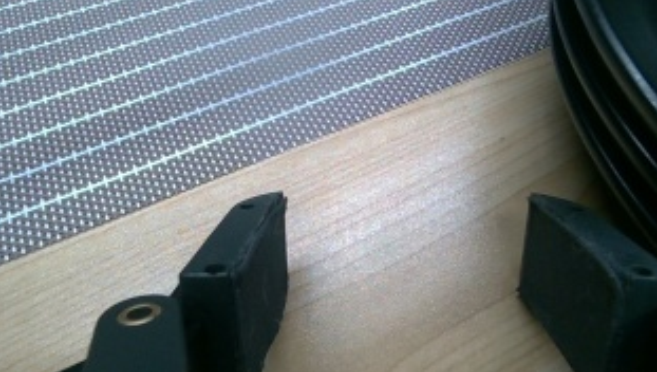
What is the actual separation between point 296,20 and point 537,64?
0.080m

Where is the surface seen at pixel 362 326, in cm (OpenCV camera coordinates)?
(0.8, 3.1, 10.0)

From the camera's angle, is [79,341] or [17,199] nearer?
[79,341]

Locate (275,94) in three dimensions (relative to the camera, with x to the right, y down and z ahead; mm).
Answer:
(-15, -27, 139)

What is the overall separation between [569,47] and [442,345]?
0.225 feet

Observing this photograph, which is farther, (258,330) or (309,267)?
(309,267)

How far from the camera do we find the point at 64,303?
107 millimetres

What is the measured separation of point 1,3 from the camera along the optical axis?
6.65 inches

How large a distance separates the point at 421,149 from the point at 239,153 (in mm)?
50

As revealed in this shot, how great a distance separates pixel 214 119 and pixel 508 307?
9.3 centimetres

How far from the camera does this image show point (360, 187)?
0.120 metres

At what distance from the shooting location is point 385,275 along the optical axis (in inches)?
4.18

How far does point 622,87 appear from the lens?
0.254ft

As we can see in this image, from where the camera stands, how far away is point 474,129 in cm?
12.8

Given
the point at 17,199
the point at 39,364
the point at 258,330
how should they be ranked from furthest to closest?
the point at 17,199 > the point at 39,364 > the point at 258,330

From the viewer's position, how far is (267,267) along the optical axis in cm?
8.1

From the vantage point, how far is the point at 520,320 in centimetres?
9.9

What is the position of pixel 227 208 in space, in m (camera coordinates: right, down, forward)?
(-0.025, 0.006, 0.118)

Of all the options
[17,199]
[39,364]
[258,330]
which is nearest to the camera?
[258,330]

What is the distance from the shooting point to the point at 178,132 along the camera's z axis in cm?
13.3

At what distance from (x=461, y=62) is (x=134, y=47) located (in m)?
0.104

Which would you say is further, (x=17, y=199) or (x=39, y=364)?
(x=17, y=199)
